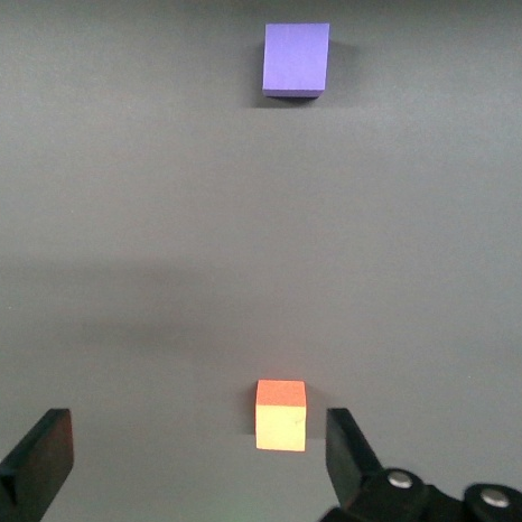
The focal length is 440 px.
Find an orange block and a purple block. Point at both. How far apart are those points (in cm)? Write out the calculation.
Orange block: at (279, 398), depth: about 54.2 cm
Purple block: at (297, 47), depth: about 42.0 cm
Gap across the image: about 37.7 cm
Depth gap = 54.2 - 42.0 = 12.2 cm
Straight-line distance = sqrt(gap across the image^2 + depth gap^2) = sqrt(37.7^2 + 12.2^2) = 39.6 cm
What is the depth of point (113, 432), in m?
0.632
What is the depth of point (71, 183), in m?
0.544
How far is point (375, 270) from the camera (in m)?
0.520
